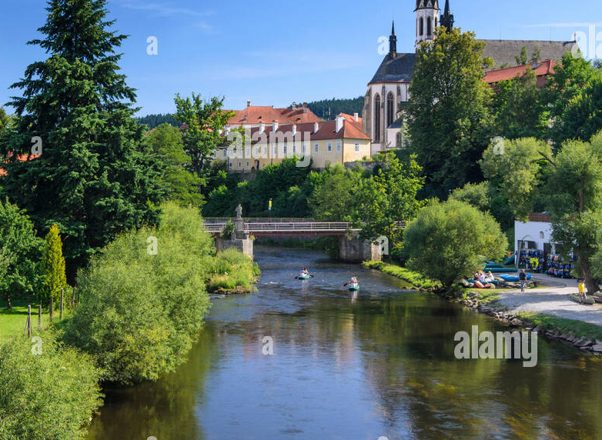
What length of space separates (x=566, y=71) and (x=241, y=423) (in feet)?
203

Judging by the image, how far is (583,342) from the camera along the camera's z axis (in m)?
32.8

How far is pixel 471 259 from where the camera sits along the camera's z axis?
156ft

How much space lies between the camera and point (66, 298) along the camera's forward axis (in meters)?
33.7

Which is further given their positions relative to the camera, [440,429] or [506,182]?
[506,182]

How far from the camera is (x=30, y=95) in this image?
114 feet

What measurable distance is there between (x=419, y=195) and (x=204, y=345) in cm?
4979

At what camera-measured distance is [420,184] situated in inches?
2833

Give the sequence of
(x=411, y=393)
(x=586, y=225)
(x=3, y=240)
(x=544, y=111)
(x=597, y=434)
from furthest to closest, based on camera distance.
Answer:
(x=544, y=111)
(x=586, y=225)
(x=3, y=240)
(x=411, y=393)
(x=597, y=434)

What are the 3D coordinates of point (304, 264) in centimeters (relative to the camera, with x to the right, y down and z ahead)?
(32, 440, 6912)

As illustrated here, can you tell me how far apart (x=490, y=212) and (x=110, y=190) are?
41497mm

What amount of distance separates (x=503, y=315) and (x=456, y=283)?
33.0 ft

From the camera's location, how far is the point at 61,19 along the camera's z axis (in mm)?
34799

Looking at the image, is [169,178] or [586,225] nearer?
[586,225]

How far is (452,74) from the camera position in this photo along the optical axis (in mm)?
78170

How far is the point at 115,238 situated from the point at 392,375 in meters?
15.2

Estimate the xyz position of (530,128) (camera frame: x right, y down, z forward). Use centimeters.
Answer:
(2362, -947, 7160)

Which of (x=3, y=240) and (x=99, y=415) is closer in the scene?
(x=99, y=415)

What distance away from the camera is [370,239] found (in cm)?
6937

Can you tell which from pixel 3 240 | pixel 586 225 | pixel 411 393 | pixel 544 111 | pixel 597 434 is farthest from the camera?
pixel 544 111

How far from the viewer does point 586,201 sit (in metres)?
42.7

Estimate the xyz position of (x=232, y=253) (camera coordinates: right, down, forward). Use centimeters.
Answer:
(-558, 271, 5603)

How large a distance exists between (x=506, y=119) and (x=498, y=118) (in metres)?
1.64
